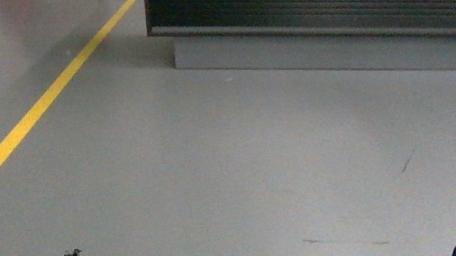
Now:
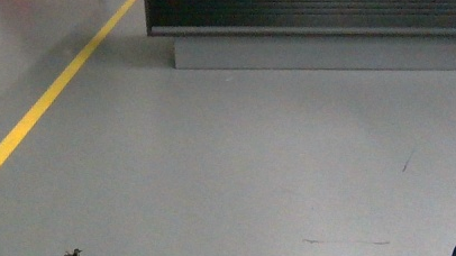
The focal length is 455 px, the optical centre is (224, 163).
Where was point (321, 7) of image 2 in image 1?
[322, 7]
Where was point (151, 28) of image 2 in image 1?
[151, 28]
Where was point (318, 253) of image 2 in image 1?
[318, 253]
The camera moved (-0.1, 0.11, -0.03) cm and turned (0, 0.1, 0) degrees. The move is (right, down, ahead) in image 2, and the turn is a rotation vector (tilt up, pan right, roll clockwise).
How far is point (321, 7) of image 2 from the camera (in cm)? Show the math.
Match in image 1: (322, 7)
Lens distortion: small
Corrected for the turn = (322, 7) rotated by (0, -0.1, 0) degrees = (321, 7)
Disparity in x = 321 - 321 = 0 px, too small to triangulate
Depth ~ 174.2 cm
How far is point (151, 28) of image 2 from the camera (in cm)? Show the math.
Match in image 1: (151, 28)
Lens distortion: small
Corrected for the turn = (151, 28) rotated by (0, -0.1, 0) degrees = (150, 28)
Disparity in x = 150 - 151 = -1 px, too small to triangulate
Depth ~ 186.4 cm
